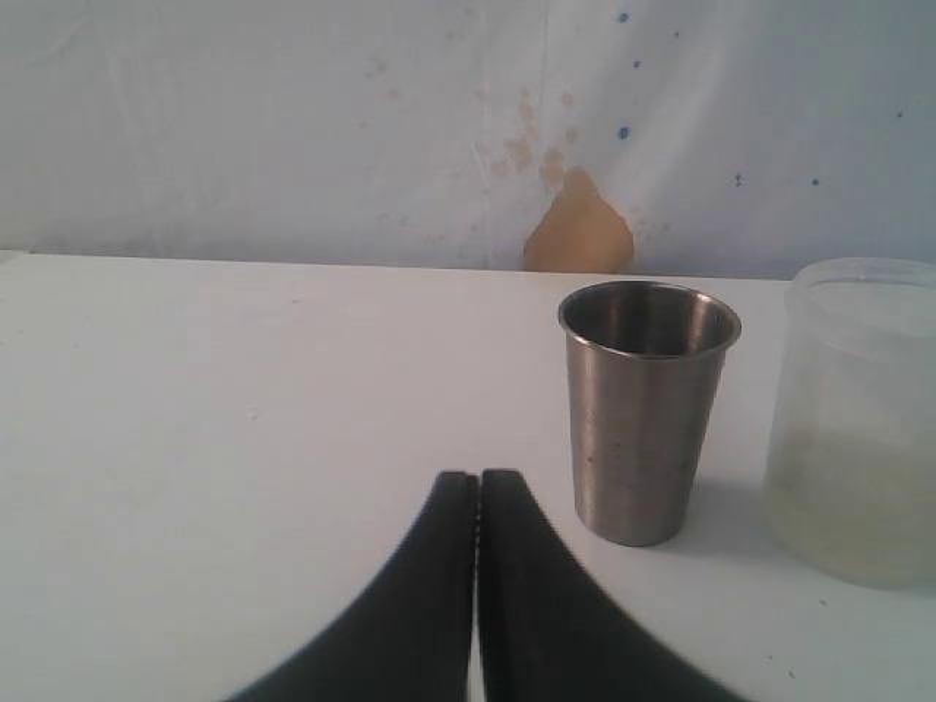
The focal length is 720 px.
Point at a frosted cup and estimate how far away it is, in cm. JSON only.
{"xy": [850, 486], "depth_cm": 34.0}
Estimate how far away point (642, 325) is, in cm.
39.9
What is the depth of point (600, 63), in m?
0.67
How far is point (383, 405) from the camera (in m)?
0.51
